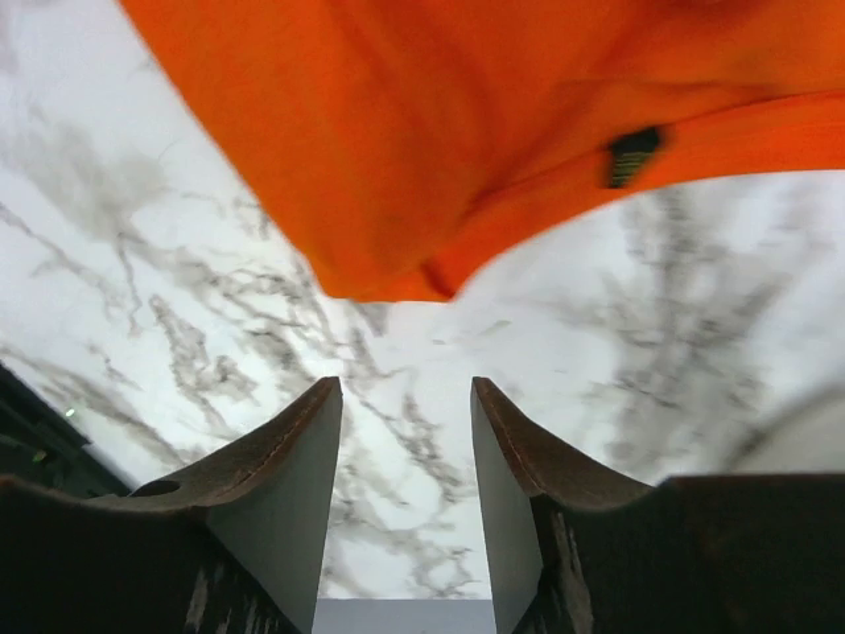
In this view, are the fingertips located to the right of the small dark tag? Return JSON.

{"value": false}

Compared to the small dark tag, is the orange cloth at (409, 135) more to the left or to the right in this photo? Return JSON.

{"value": "left"}

